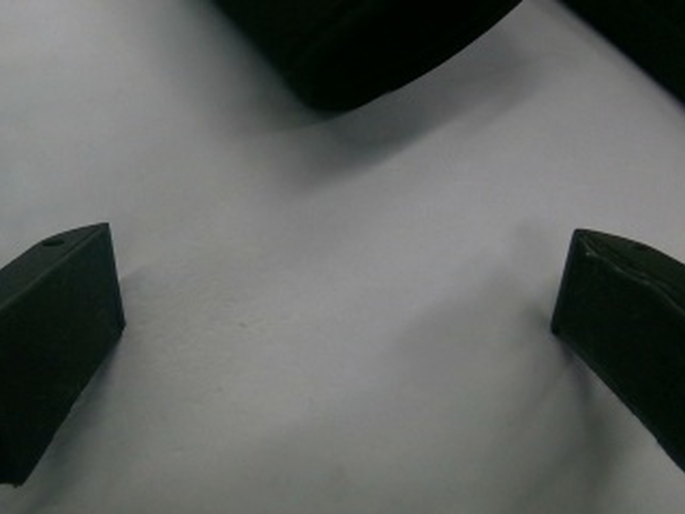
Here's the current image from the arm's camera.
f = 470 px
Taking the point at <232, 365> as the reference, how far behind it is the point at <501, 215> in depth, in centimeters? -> 2.1 cm.
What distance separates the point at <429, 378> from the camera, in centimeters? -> 9.5 cm.
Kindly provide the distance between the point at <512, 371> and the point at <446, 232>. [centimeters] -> 3.3 cm.
